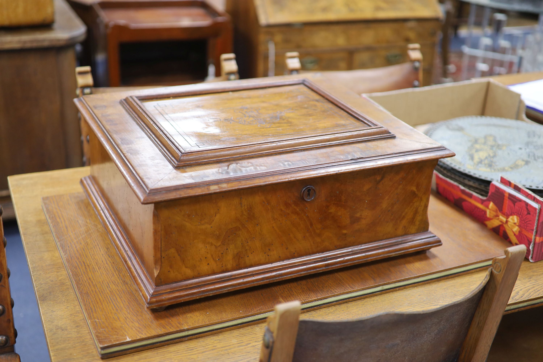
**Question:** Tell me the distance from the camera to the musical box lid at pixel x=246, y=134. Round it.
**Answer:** roughly 1.4 m

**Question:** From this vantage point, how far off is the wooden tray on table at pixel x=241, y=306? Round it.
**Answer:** roughly 1.3 m

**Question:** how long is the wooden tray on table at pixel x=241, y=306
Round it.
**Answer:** roughly 0.7 m

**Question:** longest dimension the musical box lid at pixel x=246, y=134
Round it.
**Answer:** roughly 0.6 m

